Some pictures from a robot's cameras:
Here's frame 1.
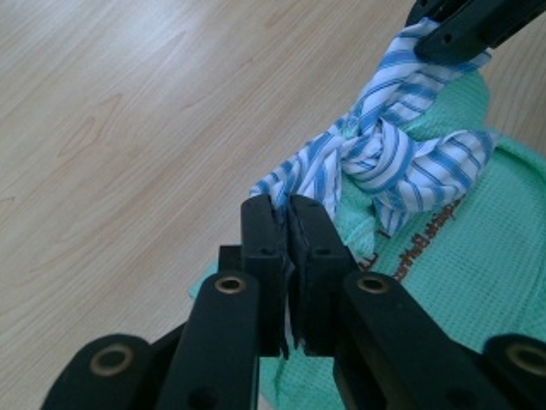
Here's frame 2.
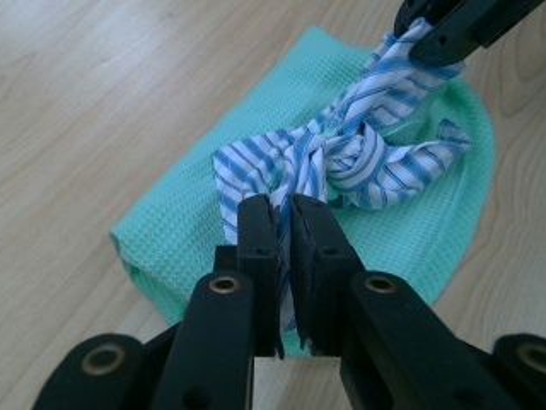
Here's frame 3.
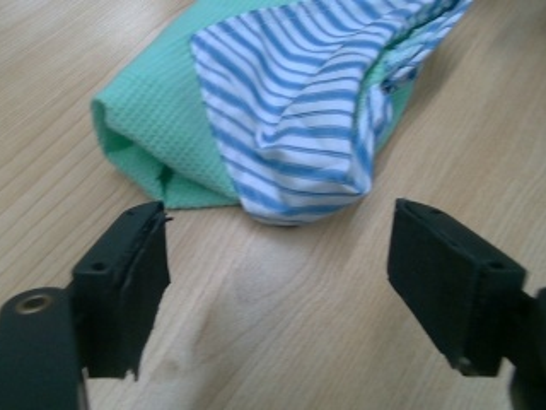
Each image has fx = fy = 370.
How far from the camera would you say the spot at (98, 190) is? approx. 163 mm
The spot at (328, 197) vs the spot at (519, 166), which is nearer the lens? the spot at (328, 197)
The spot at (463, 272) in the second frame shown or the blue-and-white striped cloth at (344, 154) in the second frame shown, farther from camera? the spot at (463, 272) in the second frame shown
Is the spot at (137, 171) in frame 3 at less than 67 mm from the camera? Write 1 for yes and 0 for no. 0
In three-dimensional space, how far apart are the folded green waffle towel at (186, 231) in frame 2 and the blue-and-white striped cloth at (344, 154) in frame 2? approx. 67 mm
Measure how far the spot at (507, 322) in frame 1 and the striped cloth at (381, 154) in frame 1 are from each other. approx. 115 mm
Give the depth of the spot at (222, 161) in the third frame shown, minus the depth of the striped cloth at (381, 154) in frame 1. 30 mm
